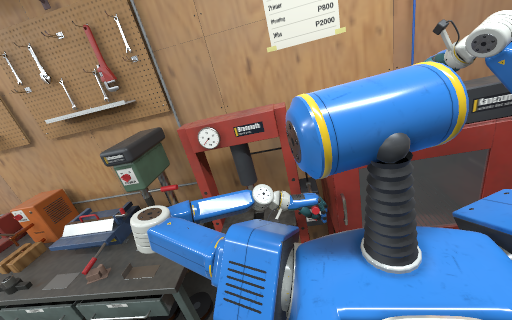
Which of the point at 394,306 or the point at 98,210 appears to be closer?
the point at 394,306

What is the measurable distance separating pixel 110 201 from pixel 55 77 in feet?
2.90

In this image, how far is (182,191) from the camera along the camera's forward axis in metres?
1.60

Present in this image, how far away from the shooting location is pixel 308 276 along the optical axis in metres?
0.34

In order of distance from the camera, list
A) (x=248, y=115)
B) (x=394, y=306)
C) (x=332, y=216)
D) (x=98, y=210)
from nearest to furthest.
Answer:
(x=394, y=306) → (x=248, y=115) → (x=332, y=216) → (x=98, y=210)

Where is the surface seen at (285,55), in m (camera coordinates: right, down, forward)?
(0.153, -0.542, 1.177)

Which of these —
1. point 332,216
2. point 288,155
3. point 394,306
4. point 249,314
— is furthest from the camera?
point 332,216

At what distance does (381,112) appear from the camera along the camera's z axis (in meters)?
0.26

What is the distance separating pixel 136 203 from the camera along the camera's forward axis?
66.55 inches

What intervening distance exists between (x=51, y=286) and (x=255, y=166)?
1.25m

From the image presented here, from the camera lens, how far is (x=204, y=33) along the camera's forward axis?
3.839 ft

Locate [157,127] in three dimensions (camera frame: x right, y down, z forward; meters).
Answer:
(-0.582, -0.192, 1.341)

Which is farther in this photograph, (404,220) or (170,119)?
(170,119)

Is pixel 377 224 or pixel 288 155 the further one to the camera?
pixel 288 155

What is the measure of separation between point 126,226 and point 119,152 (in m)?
0.61

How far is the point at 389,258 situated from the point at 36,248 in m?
1.99

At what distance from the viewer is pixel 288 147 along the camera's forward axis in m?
1.01

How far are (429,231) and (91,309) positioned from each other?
1469mm

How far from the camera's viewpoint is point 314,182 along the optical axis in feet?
3.64

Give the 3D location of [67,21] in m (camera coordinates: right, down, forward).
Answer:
(-0.985, -0.724, 1.186)

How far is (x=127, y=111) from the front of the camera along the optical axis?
1364 millimetres

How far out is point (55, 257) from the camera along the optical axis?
1.40 metres

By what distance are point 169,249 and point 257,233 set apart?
9.92 inches
